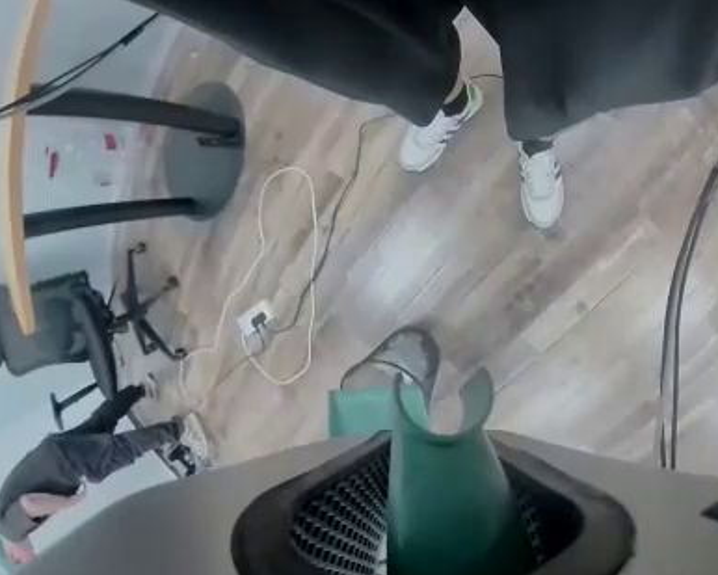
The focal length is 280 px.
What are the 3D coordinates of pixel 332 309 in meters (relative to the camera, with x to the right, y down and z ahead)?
(-0.091, 0.074, 0.953)

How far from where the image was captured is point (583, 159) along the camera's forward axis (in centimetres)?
51.9

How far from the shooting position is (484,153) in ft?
2.075

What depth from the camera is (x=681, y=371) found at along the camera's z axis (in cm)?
47.7

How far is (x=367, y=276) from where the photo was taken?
0.867 meters

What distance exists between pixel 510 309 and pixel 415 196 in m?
0.417

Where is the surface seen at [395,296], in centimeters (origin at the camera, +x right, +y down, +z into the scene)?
(10.8, 2.8, 84.2)

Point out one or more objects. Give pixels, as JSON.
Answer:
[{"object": "green handle", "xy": [439, 499]}, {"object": "dustpan", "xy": [359, 414]}]

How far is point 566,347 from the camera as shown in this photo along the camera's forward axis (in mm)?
647

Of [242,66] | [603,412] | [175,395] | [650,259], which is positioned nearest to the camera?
[650,259]

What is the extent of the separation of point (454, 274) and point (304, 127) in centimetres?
66.0

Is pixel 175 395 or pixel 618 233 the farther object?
pixel 175 395

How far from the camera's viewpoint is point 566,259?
0.598 m

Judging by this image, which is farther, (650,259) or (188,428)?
(188,428)

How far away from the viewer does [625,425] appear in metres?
0.601

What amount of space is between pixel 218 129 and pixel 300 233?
1.584ft

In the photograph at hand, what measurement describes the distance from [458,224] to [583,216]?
33.4 cm

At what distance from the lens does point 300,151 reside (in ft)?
2.860
